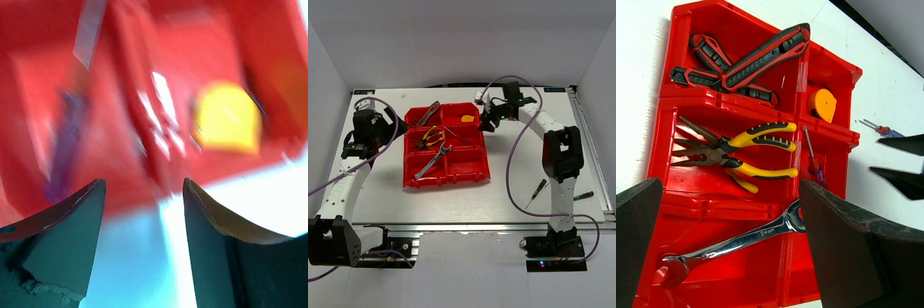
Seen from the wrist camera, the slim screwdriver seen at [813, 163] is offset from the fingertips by 119 mm to the right.
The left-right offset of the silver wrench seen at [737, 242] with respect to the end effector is 4 mm to the right.
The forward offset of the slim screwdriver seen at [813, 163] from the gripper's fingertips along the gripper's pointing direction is 155 mm.
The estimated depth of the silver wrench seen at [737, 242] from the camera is 311 mm.
